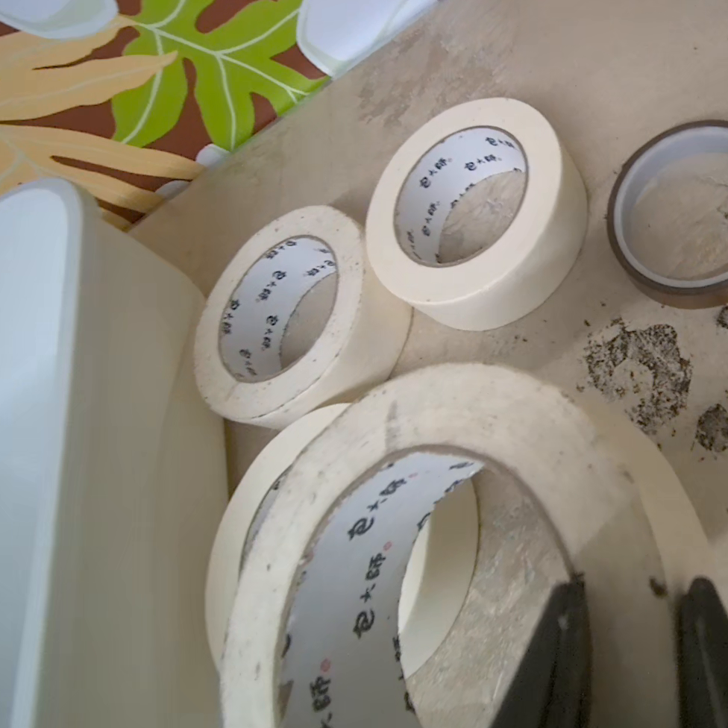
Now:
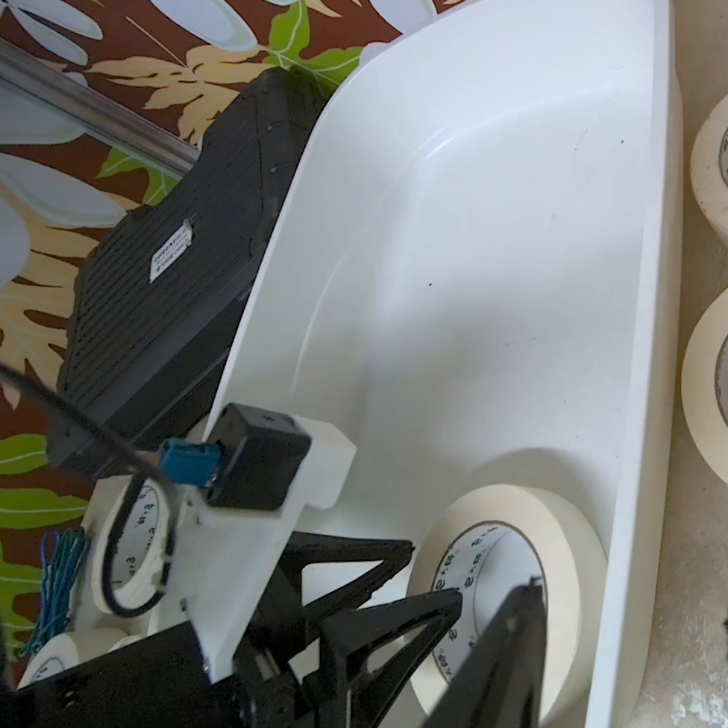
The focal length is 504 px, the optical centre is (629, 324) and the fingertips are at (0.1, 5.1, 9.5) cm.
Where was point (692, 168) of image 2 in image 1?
[194, 364]
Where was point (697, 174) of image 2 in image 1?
[200, 369]
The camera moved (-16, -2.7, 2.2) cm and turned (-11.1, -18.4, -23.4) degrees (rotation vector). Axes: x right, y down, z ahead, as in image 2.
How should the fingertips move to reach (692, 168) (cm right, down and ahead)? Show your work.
Match in image 1: (194, 364)
Lens distortion: small
With the camera's turn undone = (194, 364) rotated by (11.1, 18.4, 23.4) degrees = (444, 149)
Disparity in x = 444 - 692 = -248 px
Pixels from centre = 444 - 629 = -185 px
Depth = (focal length × move right - pixels from centre × move ahead) / disparity = (504 × (-16) - (-185) × 2.2) / (-248) = (-8064 - (-407)) / (-248) = -7657 / (-248) = 30.9 cm
Right of the camera ≈ 3.8 cm
Down from the camera ≈ -8.9 cm
From the fingertips = (right, down, depth) - fingertips = (3.8, -8.9, 30.9) - (0.1, 5.1, 9.5) = (3.7, -14.0, 21.4) cm
Would the fingertips close on that exact spot? no
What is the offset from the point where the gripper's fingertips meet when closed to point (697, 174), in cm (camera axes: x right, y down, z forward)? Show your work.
Match in image 1: (200, 369)
Lens distortion: small
With the camera's turn undone = (200, 369) rotated by (11.1, 18.4, 23.4) degrees = (446, 155)
Disparity in x = 446 - 697 = -251 px
Pixels from centre = 446 - 629 = -183 px
Depth = (focal length × move right - pixels from centre × move ahead) / disparity = (504 × (-16) - (-183) × 2.2) / (-251) = (-8064 - (-402.6)) / (-251) = -7661.4 / (-251) = 30.5 cm
Right of the camera ≈ 4.1 cm
Down from the camera ≈ -8.4 cm
From the fingertips = (right, down, depth) - fingertips = (4.1, -8.4, 30.5) - (0.1, 5.1, 9.5) = (4.0, -13.5, 21.0) cm
Would the fingertips close on that exact spot? no
